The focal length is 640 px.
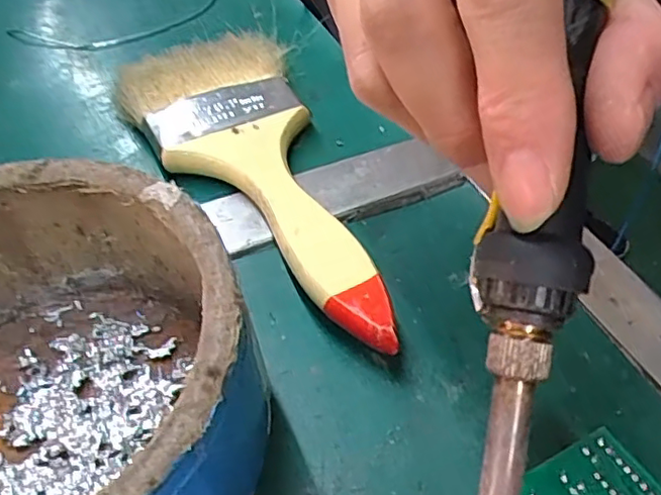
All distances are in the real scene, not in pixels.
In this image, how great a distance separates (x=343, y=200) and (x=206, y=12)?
19.3 cm

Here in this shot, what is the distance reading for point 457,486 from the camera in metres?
0.183

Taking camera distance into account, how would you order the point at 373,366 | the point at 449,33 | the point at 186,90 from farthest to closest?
the point at 186,90, the point at 373,366, the point at 449,33

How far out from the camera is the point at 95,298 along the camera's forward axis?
0.763ft

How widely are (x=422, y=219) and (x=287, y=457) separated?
0.111 meters

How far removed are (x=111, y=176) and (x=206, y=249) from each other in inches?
1.69

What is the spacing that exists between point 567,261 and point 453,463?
88 millimetres

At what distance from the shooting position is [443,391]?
0.206 meters

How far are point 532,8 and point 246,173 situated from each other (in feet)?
0.519

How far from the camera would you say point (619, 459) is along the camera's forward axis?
0.529 feet

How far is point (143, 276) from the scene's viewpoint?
0.727ft

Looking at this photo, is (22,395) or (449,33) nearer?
(449,33)

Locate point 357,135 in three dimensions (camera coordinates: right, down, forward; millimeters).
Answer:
(13, -52, 301)

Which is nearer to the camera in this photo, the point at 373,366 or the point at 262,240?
the point at 373,366

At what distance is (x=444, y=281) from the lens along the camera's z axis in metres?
0.239

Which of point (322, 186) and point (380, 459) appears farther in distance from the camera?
point (322, 186)

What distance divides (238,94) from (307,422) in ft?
0.517

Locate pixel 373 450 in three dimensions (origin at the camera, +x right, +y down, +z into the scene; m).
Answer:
(0.013, 0.061, 0.194)

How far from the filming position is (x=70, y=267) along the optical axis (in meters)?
0.221

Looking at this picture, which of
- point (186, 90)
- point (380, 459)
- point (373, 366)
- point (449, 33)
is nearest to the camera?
point (449, 33)

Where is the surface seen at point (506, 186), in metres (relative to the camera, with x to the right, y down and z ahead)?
(0.034, -0.012, 0.124)

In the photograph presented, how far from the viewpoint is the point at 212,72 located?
306 millimetres

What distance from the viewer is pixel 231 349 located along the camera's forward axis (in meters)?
0.148
